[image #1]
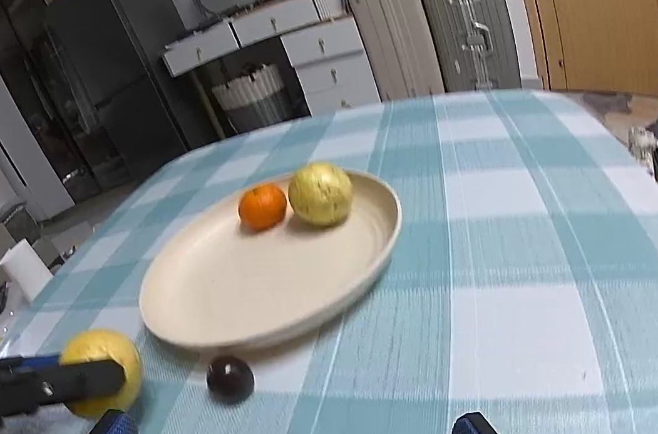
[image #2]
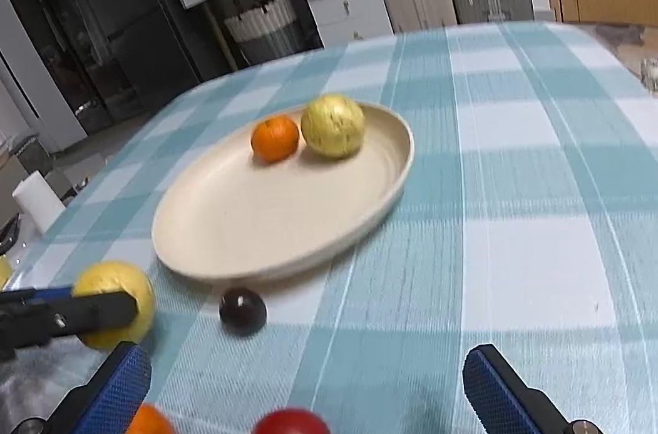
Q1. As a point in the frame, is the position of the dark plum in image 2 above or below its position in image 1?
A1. above

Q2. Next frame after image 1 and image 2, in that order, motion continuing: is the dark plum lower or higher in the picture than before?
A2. higher

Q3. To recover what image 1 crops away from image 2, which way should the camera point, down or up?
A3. down

